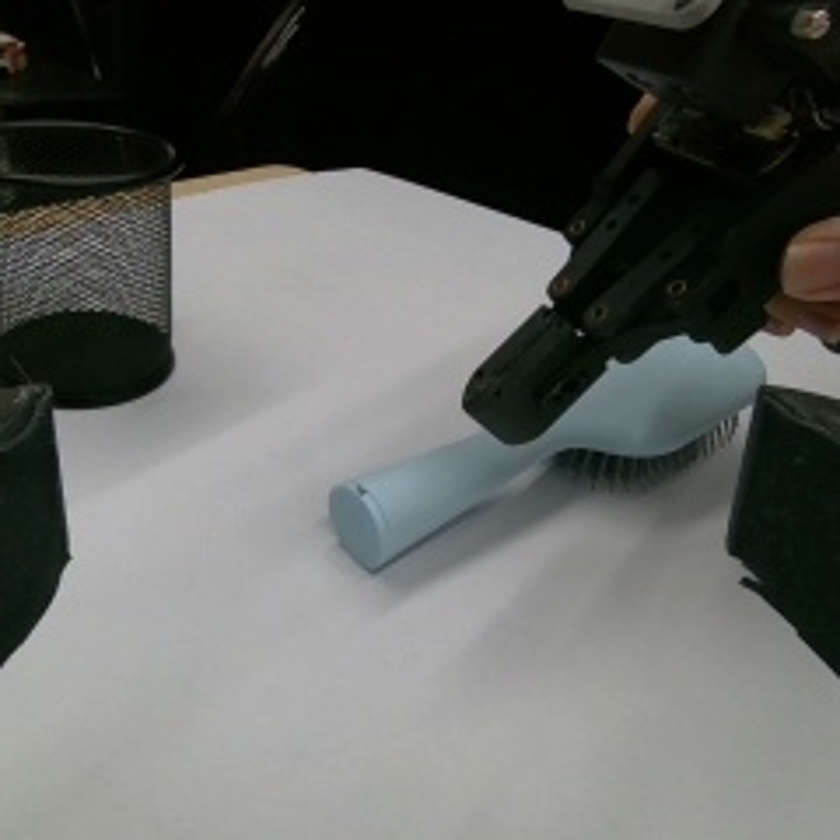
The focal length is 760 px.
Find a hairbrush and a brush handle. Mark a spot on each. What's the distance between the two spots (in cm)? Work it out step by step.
Hairbrush: at (652, 418), depth ~ 30.6 cm
Brush handle: at (397, 502), depth ~ 25.5 cm
Difference in the image plane ~ 11.0 cm
Depth difference = 30.6 - 25.5 = 5.1 cm
Straight-line distance = sqrt(difference in the image plane**2 + depth difference**2) = sqrt(11.0**2 + 5.1**2) = 12.1 cm
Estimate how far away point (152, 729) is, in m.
0.205
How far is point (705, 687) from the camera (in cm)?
23.9
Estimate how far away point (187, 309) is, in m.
0.419
